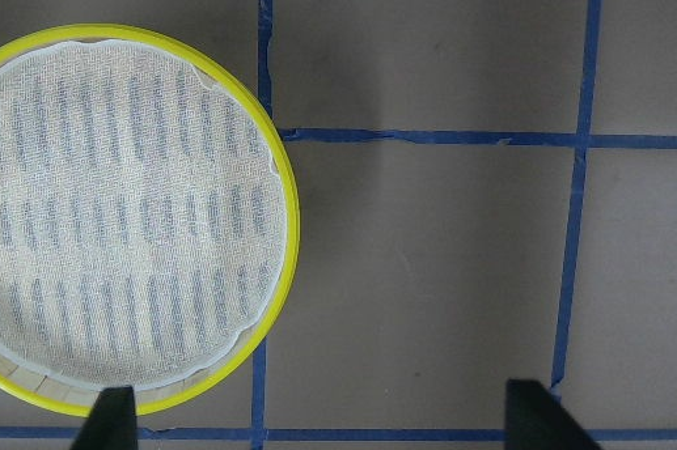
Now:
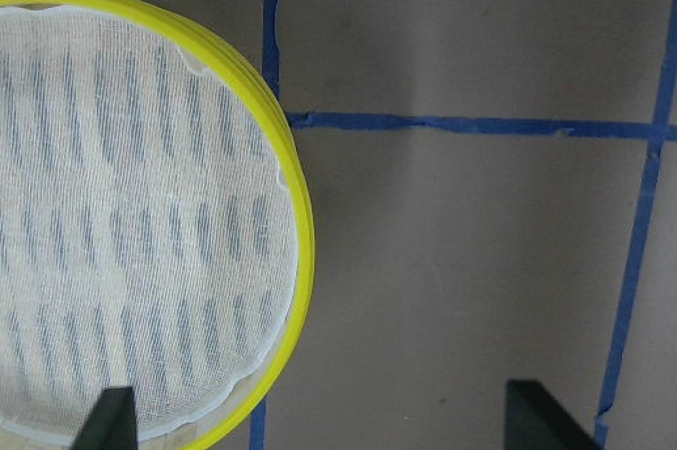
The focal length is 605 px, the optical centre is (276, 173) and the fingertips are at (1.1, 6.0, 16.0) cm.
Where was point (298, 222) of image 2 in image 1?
[287, 204]
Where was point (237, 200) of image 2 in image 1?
[240, 188]
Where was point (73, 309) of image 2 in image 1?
[110, 279]
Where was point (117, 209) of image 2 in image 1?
[145, 197]
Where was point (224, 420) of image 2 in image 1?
[231, 360]
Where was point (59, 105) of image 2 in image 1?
[102, 116]
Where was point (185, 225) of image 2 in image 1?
[199, 209]
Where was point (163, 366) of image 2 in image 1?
[180, 326]
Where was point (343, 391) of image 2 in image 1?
[332, 367]
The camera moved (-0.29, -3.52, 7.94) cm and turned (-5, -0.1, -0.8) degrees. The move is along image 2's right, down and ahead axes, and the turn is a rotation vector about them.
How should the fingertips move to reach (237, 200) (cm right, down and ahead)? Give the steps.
Same point in image 1: (240, 188)
Lens distortion: small
With the camera's turn undone = (240, 188) rotated by (5, 0.1, 0.8) degrees = (241, 135)
Parallax in y = 135 - 200 = -65 px
Pixels from centre = 135 - 173 = -38 px
Depth = (focal length * move down - pixels from centre * move ahead) / parallax = (605 * (-3.52) - (-38) * 7.94) / (-65) = (-2129.6 - (-301.72)) / (-65) = -1827.88 / (-65) = 28.1 cm
Right of the camera = (x - centre x) * depth / focal length = (237 - 276) * 28.1 / 605 = -1.8 cm
Down from the camera = (y - centre y) * depth / focal length = (200 - 173) * 28.1 / 605 = 1.3 cm
Offset = (right, down, depth) - fingertips = (-1.8, 1.3, 28.1) - (1.1, 6.0, 16.0) = (-2.9, -4.7, 12.1) cm
Would the fingertips close on that exact spot? no
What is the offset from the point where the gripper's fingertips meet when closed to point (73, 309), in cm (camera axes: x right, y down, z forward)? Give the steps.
Same point in image 1: (110, 279)
Lens distortion: small
With the camera's turn undone = (110, 279) rotated by (5, 0.1, 0.8) degrees = (112, 223)
Parallax in y = 223 - 309 = -86 px
Pixels from centre = 223 - 173 = 50 px
Depth = (focal length * move down - pixels from centre * move ahead) / parallax = (605 * (-3.52) - 50 * 7.94) / (-86) = (-2129.6 - 397) / (-86) = -2526.6 / (-86) = 29.4 cm
Right of the camera = (x - centre x) * depth / focal length = (73 - 276) * 29.4 / 605 = -9.9 cm
Down from the camera = (y - centre y) * depth / focal length = (309 - 173) * 29.4 / 605 = 6.6 cm
Offset = (right, down, depth) - fingertips = (-9.9, 6.6, 29.4) - (1.1, 6.0, 16.0) = (-11.0, 0.6, 13.4) cm
Would the fingertips close on that exact spot? no
